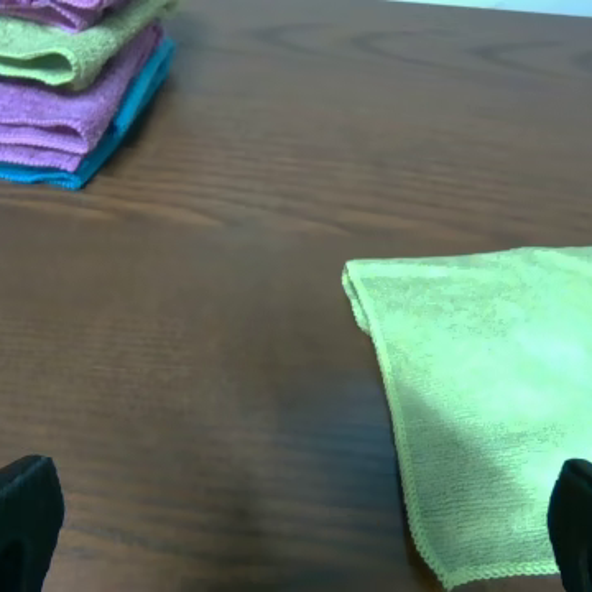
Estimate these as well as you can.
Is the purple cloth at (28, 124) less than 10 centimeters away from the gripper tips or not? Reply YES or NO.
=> NO
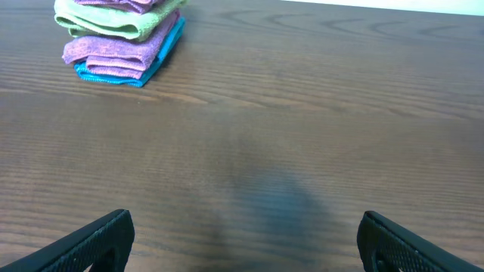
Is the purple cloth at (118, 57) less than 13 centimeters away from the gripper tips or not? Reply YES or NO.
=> NO
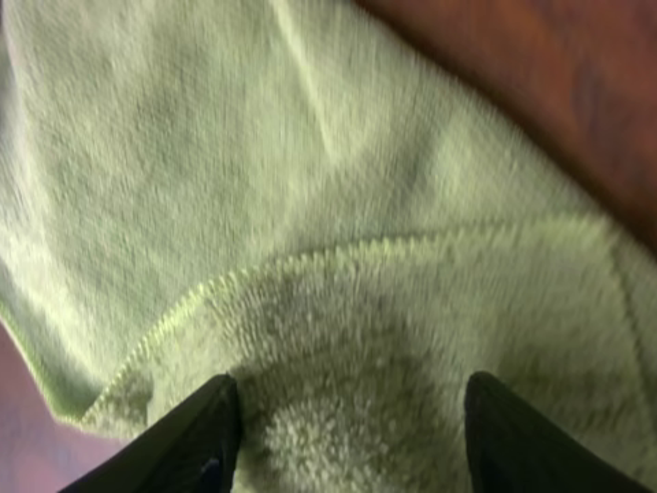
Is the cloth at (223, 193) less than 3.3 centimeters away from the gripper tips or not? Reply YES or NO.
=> NO
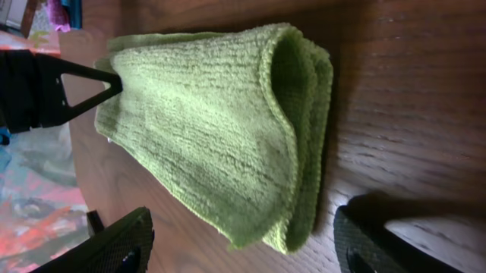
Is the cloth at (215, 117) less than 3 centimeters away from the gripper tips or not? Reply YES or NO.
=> NO
